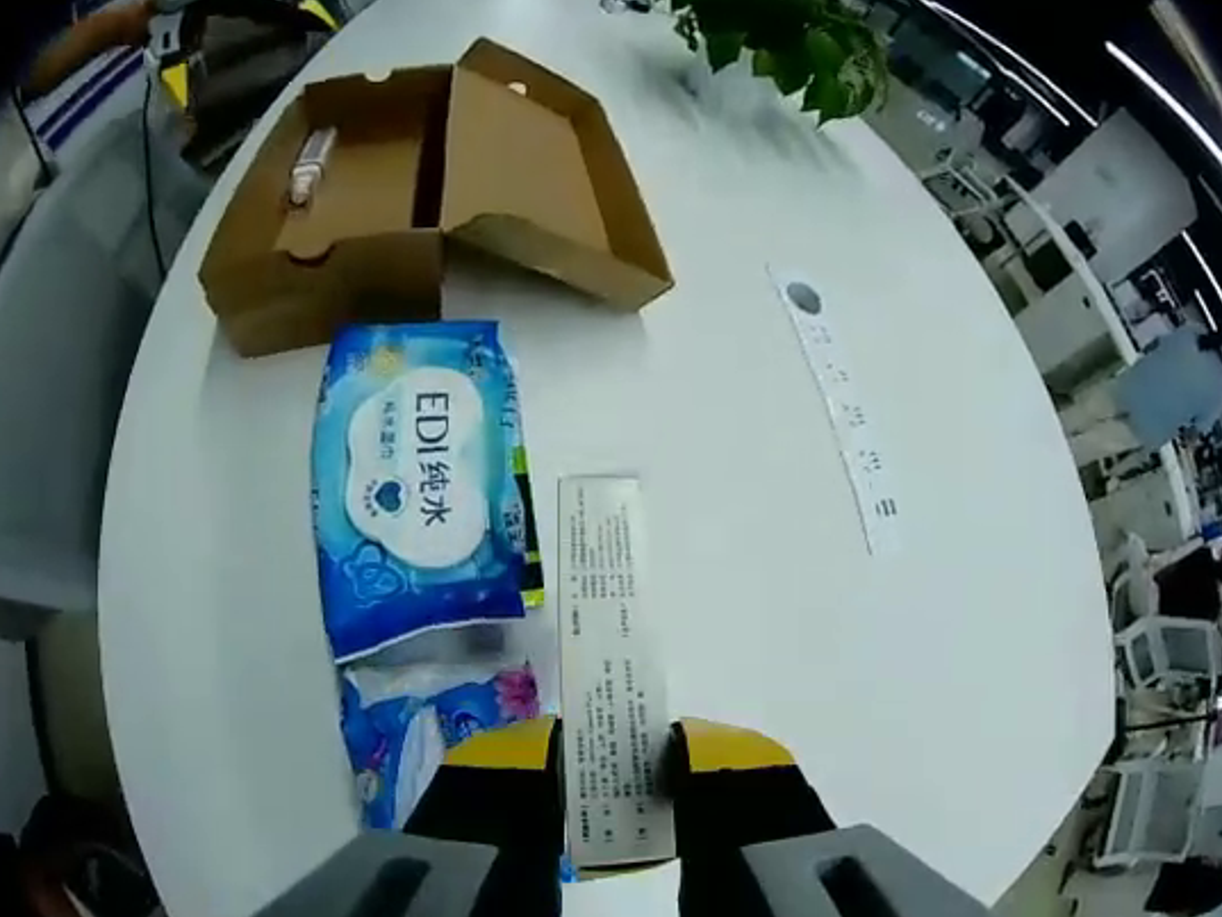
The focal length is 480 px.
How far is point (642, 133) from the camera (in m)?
0.441
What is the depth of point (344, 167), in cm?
31.7
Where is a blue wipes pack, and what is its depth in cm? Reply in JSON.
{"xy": [415, 508], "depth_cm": 22.0}
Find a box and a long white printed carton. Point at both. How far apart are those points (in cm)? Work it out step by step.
Box: pixel (401, 189), depth: about 32.2 cm
Long white printed carton: pixel (613, 656), depth: about 12.0 cm
Gap across the image: about 37.3 cm
Depth gap = 32.2 - 12.0 = 20.2 cm
Total distance = sqrt(gap across the image^2 + depth gap^2) = sqrt(37.3^2 + 20.2^2) = 42.4 cm
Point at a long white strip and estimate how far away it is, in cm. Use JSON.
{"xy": [845, 406], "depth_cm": 37.0}
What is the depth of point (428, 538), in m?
0.218
